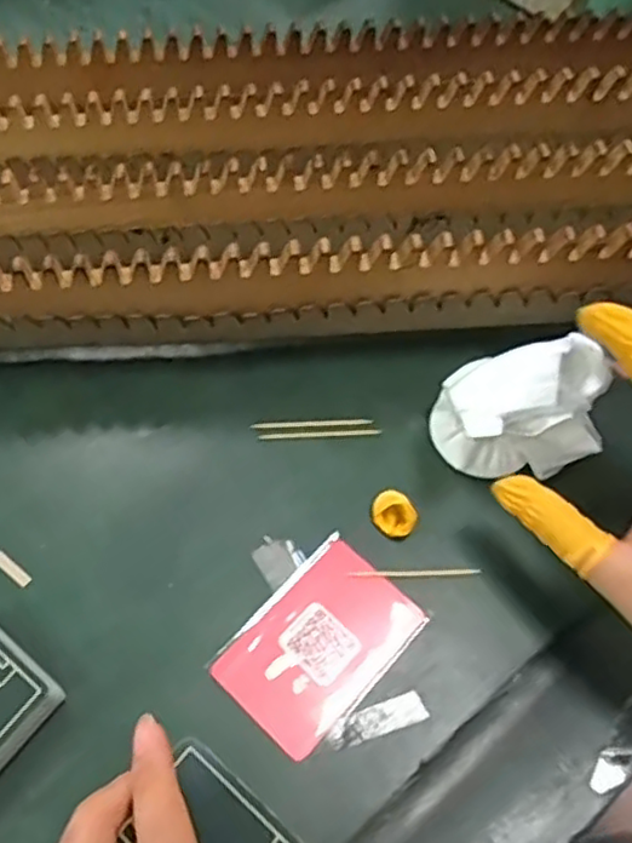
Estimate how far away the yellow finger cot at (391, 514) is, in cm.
35.6
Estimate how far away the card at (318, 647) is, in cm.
33.4
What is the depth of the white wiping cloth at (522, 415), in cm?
35.7
